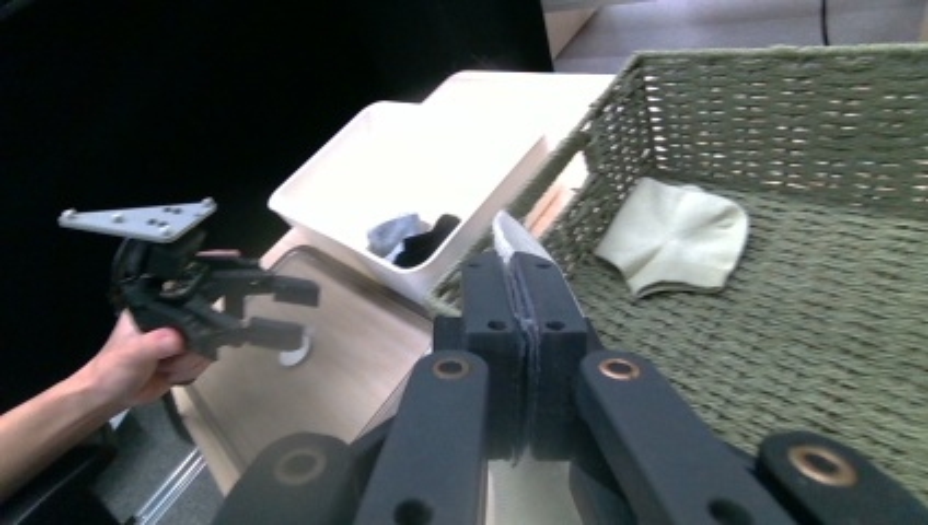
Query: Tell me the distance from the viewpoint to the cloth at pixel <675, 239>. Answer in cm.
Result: ~35.5 centimeters
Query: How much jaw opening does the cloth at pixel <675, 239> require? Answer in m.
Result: ~0.093 meters
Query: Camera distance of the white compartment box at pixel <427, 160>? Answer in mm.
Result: ~579 millimeters
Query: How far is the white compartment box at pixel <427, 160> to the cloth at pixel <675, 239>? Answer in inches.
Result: ~12.6 inches
